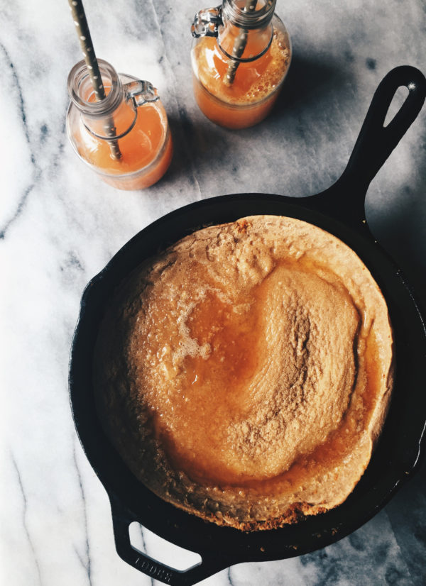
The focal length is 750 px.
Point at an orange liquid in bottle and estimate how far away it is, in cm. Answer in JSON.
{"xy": [244, 84], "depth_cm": 57.6}
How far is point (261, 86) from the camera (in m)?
0.581
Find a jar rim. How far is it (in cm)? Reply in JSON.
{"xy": [100, 104], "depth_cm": 52.6}
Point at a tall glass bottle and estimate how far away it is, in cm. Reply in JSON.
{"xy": [119, 127], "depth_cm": 56.1}
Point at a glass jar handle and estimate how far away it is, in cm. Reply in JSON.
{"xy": [140, 92], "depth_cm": 55.6}
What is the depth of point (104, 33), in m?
0.637
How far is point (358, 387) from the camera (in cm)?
58.2
